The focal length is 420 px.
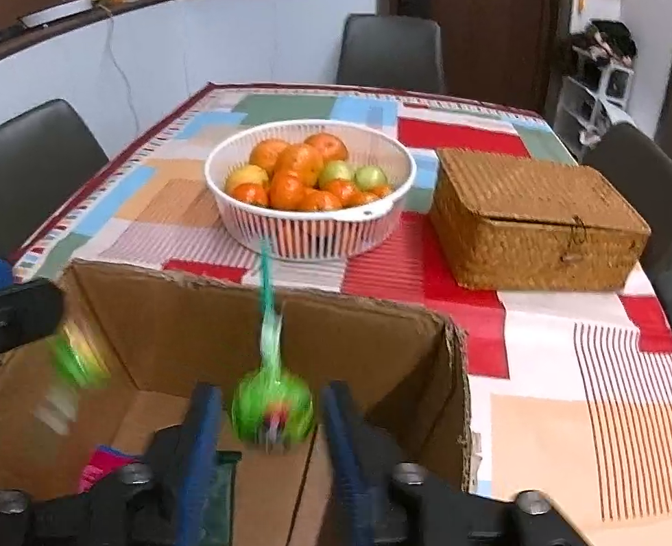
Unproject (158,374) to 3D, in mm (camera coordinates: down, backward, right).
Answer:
(78, -293, -132)

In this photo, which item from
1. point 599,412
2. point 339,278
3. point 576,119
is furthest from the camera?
point 576,119

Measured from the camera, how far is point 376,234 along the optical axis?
1.555 ft

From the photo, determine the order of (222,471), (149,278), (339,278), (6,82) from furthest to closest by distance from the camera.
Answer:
(6,82) > (339,278) > (222,471) > (149,278)

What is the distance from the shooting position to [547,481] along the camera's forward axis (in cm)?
28.3

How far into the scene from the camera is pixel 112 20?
116.4cm

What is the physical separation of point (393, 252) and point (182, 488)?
43.4 cm

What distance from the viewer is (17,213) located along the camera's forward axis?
2.134 feet

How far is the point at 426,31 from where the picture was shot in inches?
54.10

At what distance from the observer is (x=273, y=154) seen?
553 mm

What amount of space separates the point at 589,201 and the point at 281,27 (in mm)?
1613

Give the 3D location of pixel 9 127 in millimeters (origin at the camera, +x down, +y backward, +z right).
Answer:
(-307, -635, -652)

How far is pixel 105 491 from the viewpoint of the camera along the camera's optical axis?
0.064m

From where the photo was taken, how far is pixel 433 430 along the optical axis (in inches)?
8.37

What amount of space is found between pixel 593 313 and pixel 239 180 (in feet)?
1.506

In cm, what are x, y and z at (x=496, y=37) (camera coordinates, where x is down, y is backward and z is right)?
(-123.7, -189.5, 89.8)

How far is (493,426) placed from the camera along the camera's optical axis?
0.324 m

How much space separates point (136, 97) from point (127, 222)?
1192mm

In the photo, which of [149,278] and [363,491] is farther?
[149,278]

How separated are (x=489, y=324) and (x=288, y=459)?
0.774ft

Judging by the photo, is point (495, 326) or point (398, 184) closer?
point (495, 326)

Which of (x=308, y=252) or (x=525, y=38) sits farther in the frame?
(x=525, y=38)

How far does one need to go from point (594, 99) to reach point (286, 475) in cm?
207.3
